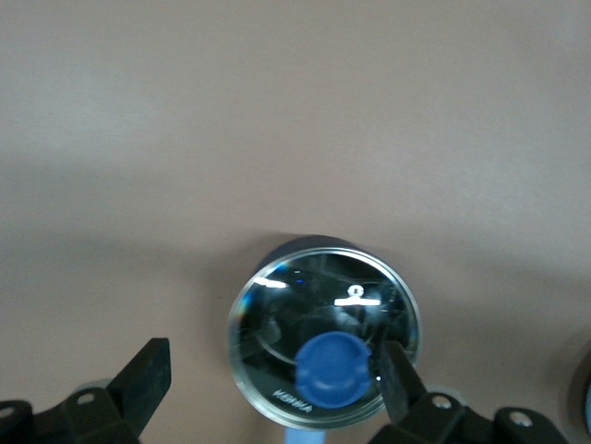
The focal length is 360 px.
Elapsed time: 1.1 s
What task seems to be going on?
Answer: Grasping a round, glass-topped object
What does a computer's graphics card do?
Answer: It processes and renders images for display on a screen.
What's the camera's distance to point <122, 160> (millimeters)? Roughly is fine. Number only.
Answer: 366
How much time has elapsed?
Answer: The elapsed time is 1.1 s.
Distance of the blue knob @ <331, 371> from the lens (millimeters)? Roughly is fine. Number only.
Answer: 271
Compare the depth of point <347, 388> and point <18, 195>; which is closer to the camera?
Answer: point <347, 388>
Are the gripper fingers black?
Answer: Yes, the gripper fingers are black.
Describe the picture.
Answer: Two black gripper fingers reach over a plain beige surface toward a round, glass-topped object with a metal rim and a blue knob.
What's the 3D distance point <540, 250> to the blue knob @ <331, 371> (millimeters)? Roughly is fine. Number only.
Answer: 297
